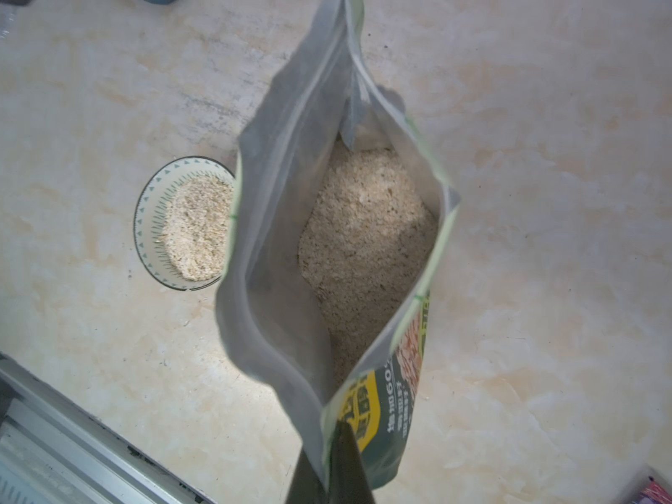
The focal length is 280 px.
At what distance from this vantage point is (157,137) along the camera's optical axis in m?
0.343

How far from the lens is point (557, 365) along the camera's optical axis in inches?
9.67

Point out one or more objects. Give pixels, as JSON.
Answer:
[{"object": "lime-green oat pouch", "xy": [277, 261]}]

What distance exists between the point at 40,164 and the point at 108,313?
0.211 metres

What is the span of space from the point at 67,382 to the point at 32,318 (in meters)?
0.093

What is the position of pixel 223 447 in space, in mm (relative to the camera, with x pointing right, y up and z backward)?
(-120, -195, -293)

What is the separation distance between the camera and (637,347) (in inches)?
9.32

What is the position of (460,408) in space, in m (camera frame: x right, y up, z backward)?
(0.115, -0.135, -0.255)

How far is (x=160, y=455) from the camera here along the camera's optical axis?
0.305 m

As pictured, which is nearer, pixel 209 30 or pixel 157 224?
pixel 157 224

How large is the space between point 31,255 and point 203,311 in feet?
0.840

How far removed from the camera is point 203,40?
1.123 feet

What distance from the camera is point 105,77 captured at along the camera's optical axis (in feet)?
1.192

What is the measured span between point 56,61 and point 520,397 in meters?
0.652

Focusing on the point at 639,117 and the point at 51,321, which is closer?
the point at 639,117

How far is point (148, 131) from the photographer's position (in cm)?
34.6

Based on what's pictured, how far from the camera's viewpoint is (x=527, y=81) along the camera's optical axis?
0.274 m
